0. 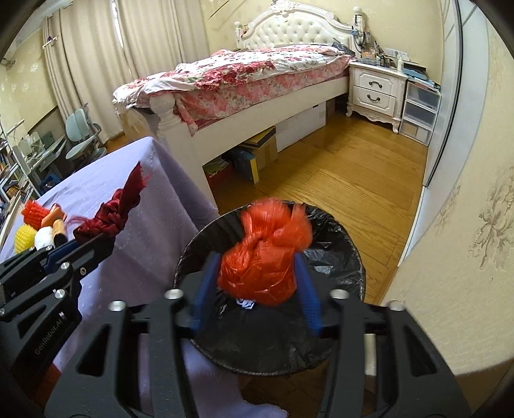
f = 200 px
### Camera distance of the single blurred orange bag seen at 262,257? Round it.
0.12 meters.

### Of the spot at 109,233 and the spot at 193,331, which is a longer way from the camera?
The spot at 109,233.

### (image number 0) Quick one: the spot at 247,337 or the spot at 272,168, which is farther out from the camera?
The spot at 272,168.

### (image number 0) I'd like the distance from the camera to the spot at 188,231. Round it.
0.37 meters.

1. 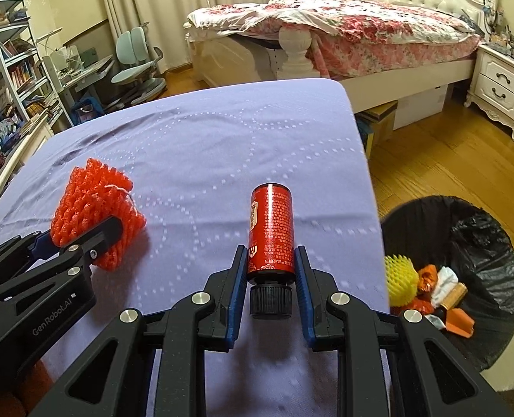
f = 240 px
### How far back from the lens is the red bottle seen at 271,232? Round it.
0.11 meters.

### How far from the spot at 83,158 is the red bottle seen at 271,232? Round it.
0.36 meters.

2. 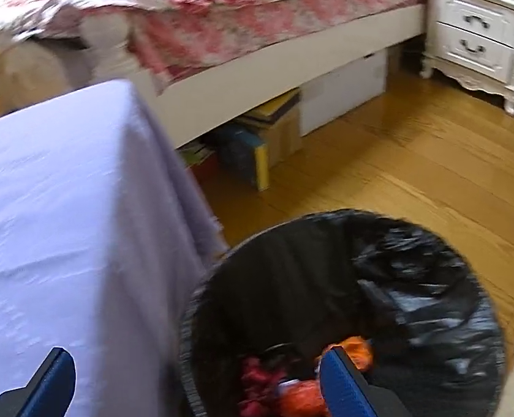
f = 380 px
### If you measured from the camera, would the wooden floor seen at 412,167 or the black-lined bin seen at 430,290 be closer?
The black-lined bin.

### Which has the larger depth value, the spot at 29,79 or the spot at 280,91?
The spot at 29,79.

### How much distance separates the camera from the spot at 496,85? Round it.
1.50 meters.

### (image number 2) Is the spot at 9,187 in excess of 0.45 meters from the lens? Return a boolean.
False

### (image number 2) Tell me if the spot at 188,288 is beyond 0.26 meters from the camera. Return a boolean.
True

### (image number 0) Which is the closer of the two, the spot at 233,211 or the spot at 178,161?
The spot at 233,211.

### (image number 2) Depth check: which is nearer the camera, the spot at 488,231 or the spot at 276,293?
The spot at 276,293.

